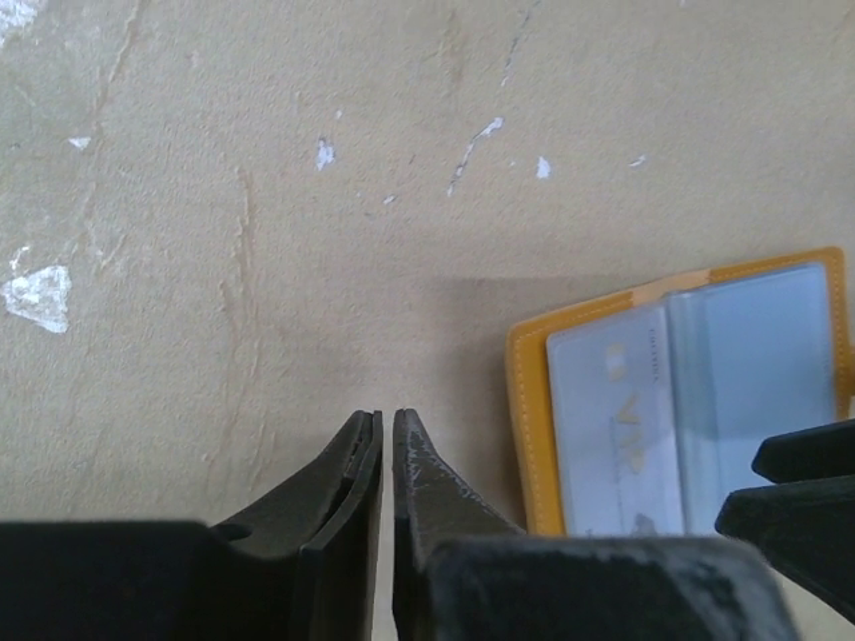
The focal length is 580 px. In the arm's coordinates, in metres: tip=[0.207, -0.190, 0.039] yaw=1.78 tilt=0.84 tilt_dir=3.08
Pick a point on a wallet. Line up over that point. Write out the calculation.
Wallet: pixel (706, 361)
Where the gripper would land: (363, 405)
Offset right in the image ≈ 0.120 m
Offset up in the image ≈ 0.012 m
Image right, in the arm's axes = (cos(yaw), sin(yaw)) = (cos(1.78), sin(1.78)) = (-0.208, 0.978)
Image up, in the arm's axes = (-sin(yaw), cos(yaw)) = (-0.978, -0.208)
Move = offset right × image right + offset up × image up = 0.120 × (-0.208, 0.978) + 0.012 × (-0.978, -0.208) = (-0.037, 0.115) m
Target = tip + move = (0.207, -0.190) + (-0.037, 0.115) = (0.170, -0.075) m
Distance to move = √((-0.037)² + 0.115²) = 0.121 m
Lined up already (within 0.02 m)? 0.121 ≥ 0.02, so no
